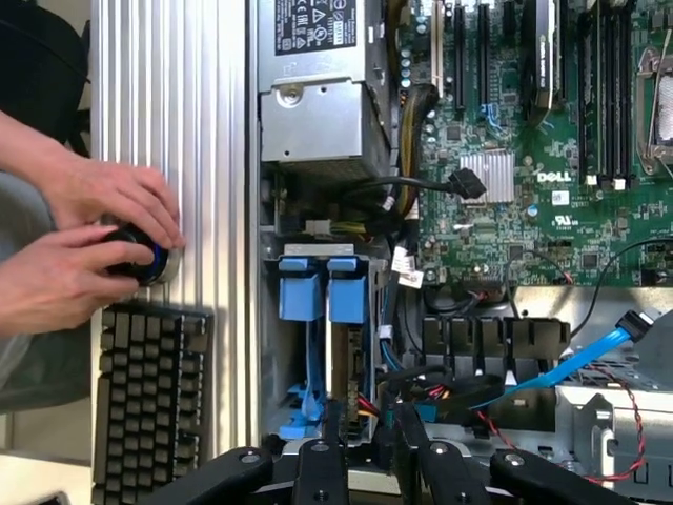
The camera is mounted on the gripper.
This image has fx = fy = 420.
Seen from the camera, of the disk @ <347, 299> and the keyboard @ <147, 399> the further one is the keyboard.
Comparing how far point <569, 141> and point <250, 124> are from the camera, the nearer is point <250, 124>.
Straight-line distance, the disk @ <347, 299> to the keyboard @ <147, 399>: two hundred ninety millimetres.
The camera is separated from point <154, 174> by four hundred forty-one millimetres.
